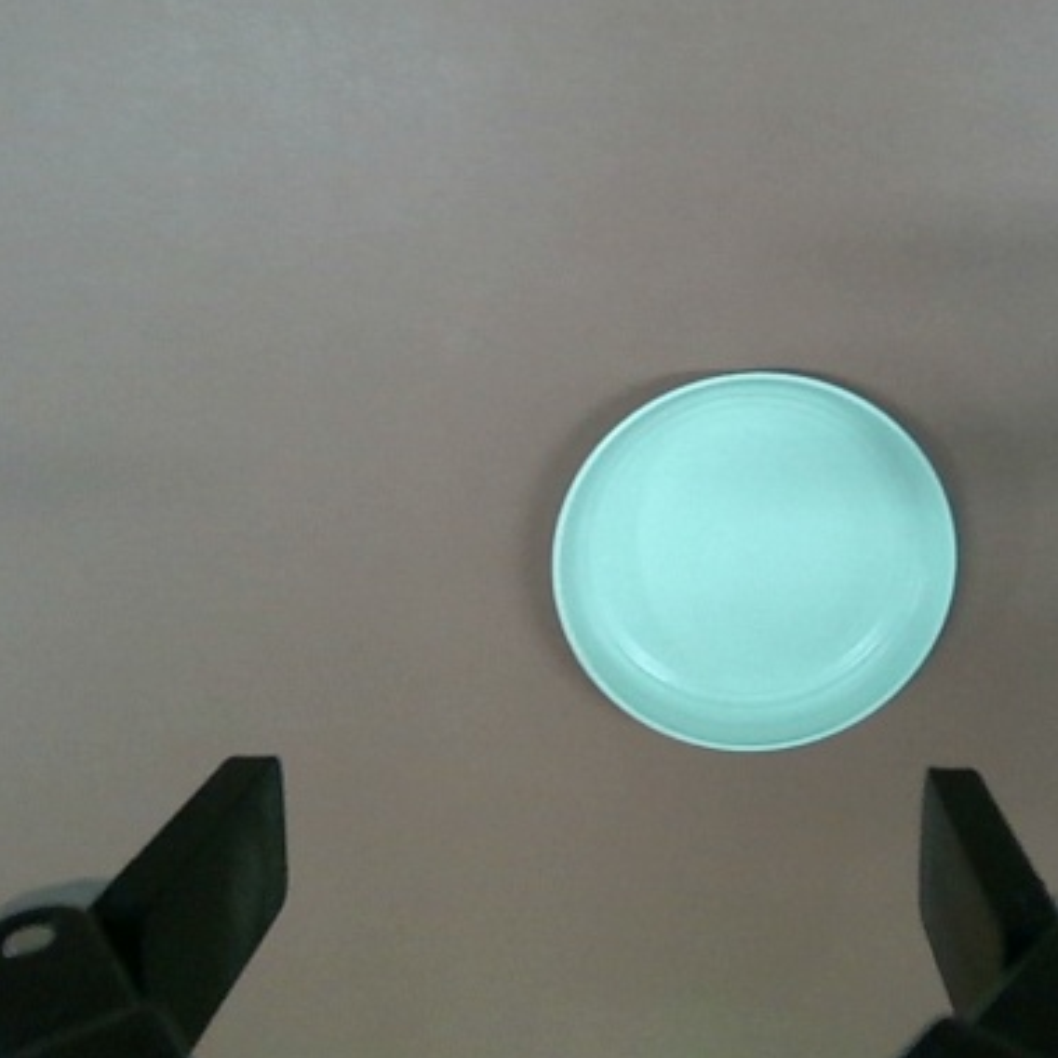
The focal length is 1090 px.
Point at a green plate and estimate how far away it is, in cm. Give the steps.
Pixel: (755, 545)
Endpoints: (554, 561), (956, 561)
Size in pixels = 956 - 554 = 402 px
Actual size ≈ 19.9 cm
Depth = focal length * actual size / size in pixels = 1090 * 19.9 / 402 = 54.0 cm
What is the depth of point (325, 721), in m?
0.579
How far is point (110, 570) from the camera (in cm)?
55.8
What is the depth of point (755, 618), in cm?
56.4
